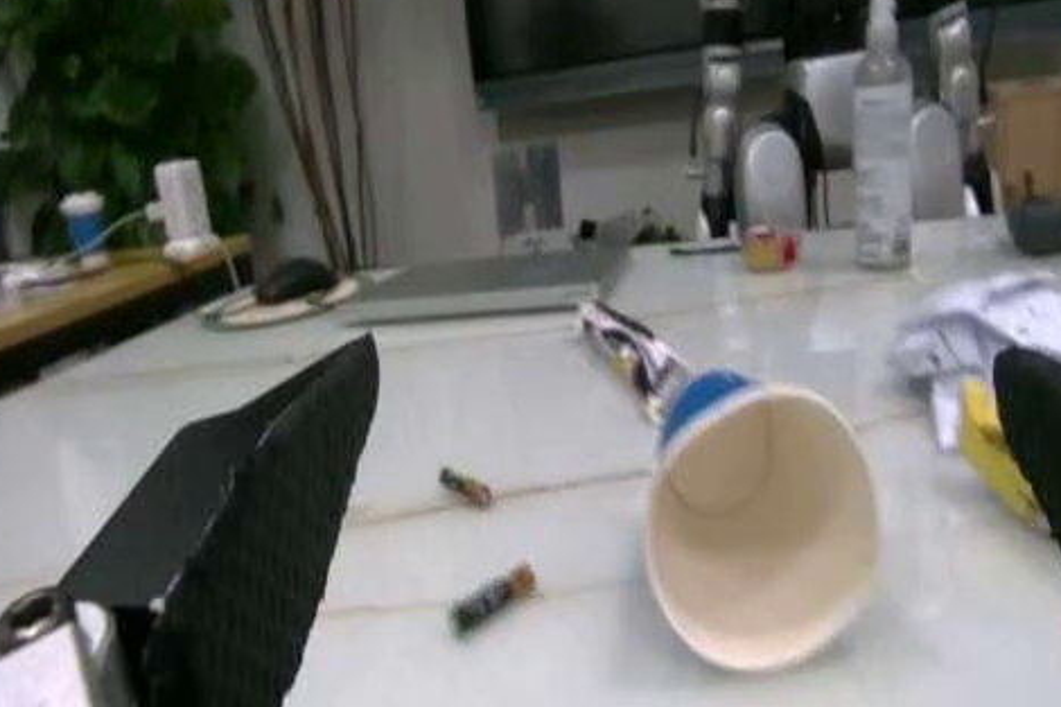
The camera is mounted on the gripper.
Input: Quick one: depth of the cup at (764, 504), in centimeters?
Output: 29.3 centimeters
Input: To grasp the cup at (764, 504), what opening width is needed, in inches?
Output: 3.6 inches
